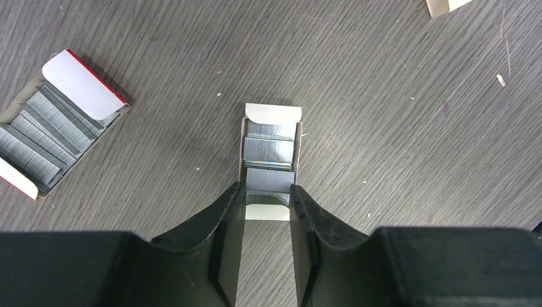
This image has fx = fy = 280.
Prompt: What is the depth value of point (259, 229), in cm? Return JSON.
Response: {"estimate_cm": 17.5}

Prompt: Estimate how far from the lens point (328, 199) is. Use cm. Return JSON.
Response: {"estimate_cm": 17.3}

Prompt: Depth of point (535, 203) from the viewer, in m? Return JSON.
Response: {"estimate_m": 0.185}

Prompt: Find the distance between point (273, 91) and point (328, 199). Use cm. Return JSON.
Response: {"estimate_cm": 7.4}

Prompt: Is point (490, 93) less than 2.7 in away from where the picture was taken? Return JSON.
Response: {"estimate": false}

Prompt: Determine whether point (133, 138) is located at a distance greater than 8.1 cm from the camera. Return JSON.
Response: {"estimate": true}

